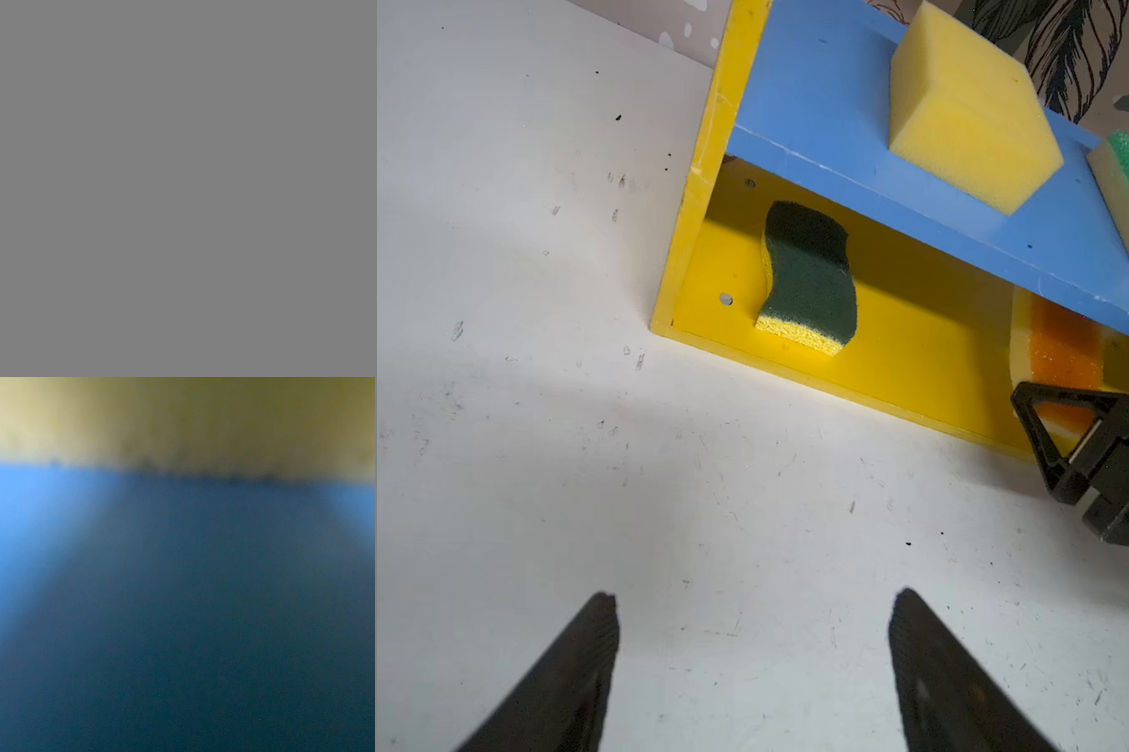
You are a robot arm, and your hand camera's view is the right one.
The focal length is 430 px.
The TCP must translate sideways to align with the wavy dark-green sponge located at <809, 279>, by 4.4 cm to the right.
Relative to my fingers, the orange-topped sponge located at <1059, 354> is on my right.
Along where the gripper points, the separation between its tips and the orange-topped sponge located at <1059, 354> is 20.0 cm.
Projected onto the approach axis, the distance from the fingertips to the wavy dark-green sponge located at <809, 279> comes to 23.0 cm.
